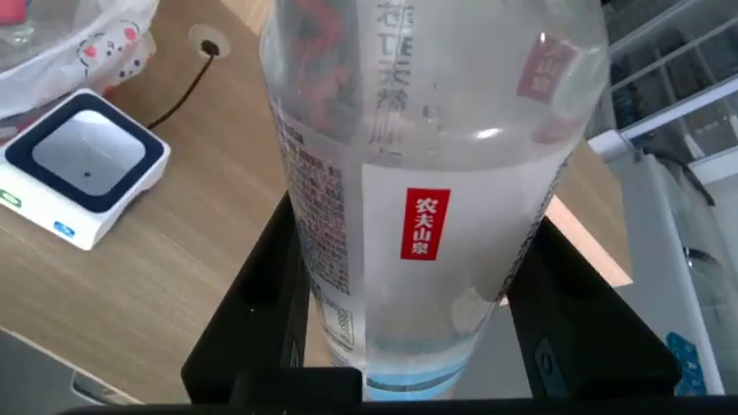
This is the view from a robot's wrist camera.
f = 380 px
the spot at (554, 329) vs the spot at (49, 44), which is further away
spot at (49, 44)
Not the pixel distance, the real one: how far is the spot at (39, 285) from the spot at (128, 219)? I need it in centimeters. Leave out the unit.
9.1
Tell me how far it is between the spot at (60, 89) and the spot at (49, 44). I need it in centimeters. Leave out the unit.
3.8
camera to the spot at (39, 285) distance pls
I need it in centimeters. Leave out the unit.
32.6
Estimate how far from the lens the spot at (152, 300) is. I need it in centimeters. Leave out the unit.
37.4
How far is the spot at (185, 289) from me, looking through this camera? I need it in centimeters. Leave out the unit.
39.6
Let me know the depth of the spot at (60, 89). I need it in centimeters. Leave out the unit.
33.9
